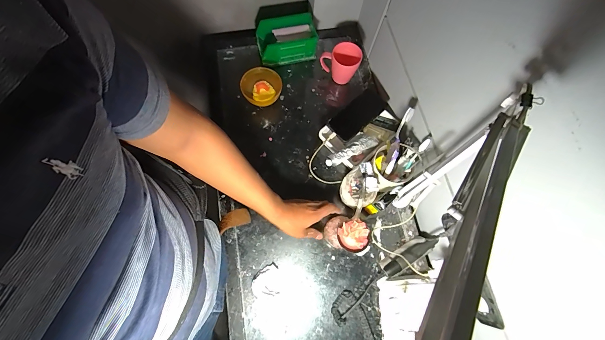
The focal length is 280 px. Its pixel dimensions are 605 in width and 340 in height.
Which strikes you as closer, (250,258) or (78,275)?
(78,275)

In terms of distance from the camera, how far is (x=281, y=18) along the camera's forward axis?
78.9 centimetres

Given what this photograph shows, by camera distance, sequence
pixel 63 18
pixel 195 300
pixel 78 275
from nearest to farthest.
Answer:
pixel 63 18 < pixel 78 275 < pixel 195 300

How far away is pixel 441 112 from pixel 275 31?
507 millimetres

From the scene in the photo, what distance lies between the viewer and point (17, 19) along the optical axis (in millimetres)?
181

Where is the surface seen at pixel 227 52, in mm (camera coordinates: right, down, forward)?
(-223, -350, 834)

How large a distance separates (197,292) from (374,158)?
1.509 feet

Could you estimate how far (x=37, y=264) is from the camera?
0.199m

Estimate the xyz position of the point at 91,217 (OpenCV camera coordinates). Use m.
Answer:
(-0.175, 0.039, 0.232)

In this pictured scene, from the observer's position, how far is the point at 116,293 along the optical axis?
0.920ft

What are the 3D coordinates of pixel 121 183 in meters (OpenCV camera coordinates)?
(-0.168, 0.012, 0.260)

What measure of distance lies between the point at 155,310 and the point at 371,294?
49.0cm

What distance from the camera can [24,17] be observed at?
0.603ft

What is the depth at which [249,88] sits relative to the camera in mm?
766

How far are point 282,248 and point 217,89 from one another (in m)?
0.483

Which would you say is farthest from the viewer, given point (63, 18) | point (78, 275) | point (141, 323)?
point (141, 323)

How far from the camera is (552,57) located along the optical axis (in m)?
0.338

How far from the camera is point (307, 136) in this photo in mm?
774

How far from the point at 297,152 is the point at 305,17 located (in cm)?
39.0

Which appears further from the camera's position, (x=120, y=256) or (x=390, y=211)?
(x=390, y=211)

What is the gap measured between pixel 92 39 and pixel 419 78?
60.5 centimetres

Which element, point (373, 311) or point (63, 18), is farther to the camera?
point (373, 311)

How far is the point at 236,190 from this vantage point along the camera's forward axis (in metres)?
0.522
